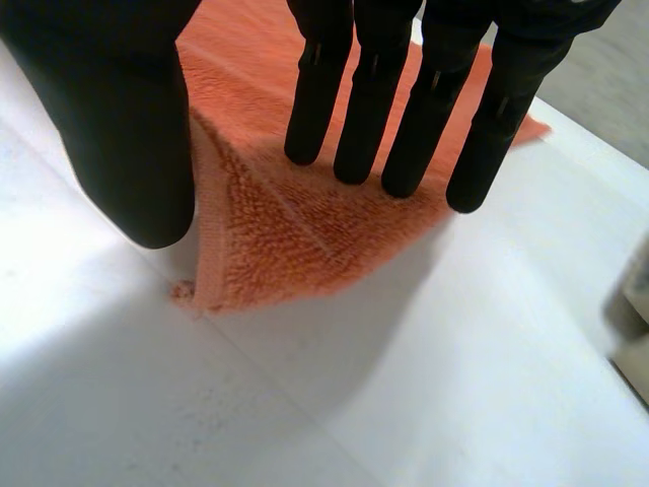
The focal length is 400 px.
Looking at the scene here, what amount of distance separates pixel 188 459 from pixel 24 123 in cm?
12.8

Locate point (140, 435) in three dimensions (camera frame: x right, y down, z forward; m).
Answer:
(-0.043, 0.047, 0.095)

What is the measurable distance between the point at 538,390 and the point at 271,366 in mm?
112

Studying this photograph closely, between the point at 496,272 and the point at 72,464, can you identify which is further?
the point at 496,272

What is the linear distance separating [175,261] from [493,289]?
142mm

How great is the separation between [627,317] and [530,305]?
2.95 inches

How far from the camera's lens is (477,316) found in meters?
0.171

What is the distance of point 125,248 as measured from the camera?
4.93 inches

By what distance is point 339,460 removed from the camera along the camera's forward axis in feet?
0.361

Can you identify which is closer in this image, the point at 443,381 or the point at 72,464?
the point at 72,464

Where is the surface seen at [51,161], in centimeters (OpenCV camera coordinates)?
(-9.2, -2.7, 13.5)

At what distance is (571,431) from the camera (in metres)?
0.152

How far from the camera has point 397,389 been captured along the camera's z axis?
0.435 ft

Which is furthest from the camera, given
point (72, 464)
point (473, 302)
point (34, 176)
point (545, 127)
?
point (545, 127)

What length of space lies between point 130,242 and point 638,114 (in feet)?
1.881

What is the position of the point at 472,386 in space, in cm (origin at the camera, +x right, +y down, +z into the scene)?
(5.5, 5.4, 14.6)

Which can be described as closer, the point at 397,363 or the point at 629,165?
the point at 397,363

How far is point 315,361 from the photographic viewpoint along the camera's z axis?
0.127 meters

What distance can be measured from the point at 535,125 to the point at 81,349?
1.417 ft

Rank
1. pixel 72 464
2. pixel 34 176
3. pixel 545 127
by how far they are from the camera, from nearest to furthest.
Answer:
pixel 72 464 → pixel 34 176 → pixel 545 127

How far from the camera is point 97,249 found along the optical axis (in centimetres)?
12.2

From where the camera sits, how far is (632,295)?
0.687 ft

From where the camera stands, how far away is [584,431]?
15.5cm
